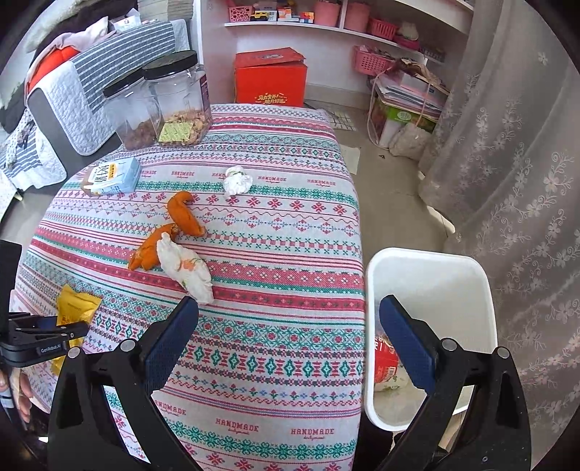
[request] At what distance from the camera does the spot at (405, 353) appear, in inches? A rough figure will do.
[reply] 3 inches
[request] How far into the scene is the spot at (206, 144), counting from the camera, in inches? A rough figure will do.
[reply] 14 inches
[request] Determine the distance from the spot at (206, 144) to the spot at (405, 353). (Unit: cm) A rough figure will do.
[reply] 40 centimeters
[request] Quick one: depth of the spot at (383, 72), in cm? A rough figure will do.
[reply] 65 centimeters
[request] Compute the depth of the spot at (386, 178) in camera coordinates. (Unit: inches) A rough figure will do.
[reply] 29 inches
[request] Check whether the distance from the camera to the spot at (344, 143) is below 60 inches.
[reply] yes
